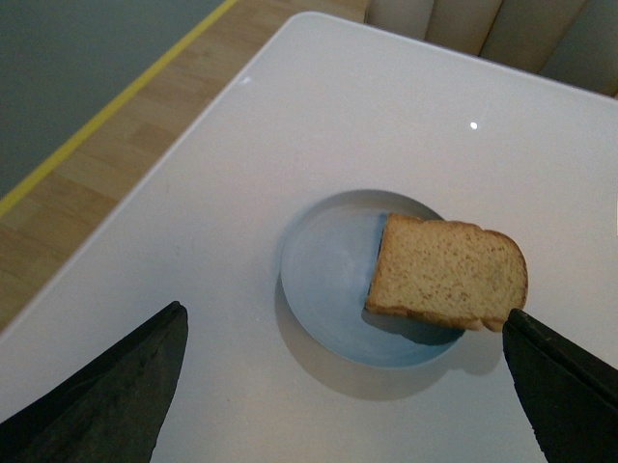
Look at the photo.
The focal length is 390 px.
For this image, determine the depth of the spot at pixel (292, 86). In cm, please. 59.4
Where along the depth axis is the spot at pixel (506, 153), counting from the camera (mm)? 527
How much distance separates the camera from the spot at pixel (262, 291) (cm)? 39.9
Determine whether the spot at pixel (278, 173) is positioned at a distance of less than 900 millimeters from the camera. yes
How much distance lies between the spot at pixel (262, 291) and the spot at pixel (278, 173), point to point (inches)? 6.5
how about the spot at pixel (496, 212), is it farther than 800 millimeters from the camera no
